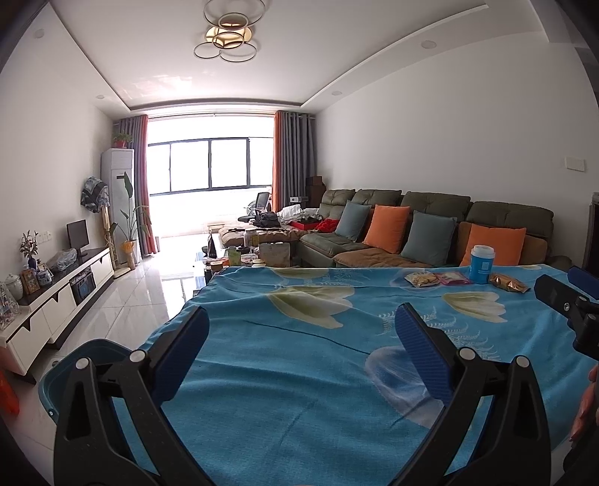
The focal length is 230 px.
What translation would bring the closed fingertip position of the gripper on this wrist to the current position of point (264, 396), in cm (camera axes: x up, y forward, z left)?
(-11.1, 4.5, 3.6)

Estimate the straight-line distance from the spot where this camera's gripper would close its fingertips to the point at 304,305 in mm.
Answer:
215

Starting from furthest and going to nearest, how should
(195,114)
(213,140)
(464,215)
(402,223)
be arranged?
(213,140) → (195,114) → (402,223) → (464,215)

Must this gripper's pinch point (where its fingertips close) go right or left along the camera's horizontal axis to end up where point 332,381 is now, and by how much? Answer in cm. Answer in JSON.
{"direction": "right", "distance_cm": 2.9}

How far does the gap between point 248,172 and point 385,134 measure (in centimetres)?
326.7

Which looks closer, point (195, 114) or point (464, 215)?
point (464, 215)

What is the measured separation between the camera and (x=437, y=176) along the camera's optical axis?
5.685ft

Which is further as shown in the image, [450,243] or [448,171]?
[448,171]

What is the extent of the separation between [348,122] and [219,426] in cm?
340.9

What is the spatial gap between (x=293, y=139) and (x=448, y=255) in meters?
3.213

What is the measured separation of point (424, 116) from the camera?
1733mm

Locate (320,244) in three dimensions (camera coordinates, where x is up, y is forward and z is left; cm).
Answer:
(-4.2, 211.6, -15.6)

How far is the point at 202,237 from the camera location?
4.231 meters

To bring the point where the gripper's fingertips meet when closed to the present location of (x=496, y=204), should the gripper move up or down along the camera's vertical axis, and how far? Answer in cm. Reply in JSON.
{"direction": "up", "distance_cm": 27.4}

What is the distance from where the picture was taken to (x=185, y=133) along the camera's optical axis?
373.4 cm

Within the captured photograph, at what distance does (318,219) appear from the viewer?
2.995 meters

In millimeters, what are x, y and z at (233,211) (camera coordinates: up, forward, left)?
(612, 4791, 1500)

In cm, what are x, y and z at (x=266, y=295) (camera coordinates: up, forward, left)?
(-8.7, 34.6, 5.7)

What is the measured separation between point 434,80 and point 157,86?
10.402 ft

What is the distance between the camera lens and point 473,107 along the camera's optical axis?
1.222m

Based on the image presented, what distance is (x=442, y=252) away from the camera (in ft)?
4.402

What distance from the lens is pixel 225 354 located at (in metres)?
0.234

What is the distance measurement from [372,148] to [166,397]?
9.429ft

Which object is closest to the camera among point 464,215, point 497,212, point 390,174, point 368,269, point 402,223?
point 368,269

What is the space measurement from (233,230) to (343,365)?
9.067ft

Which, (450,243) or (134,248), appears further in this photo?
(134,248)

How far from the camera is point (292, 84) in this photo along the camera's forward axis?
2.639 meters
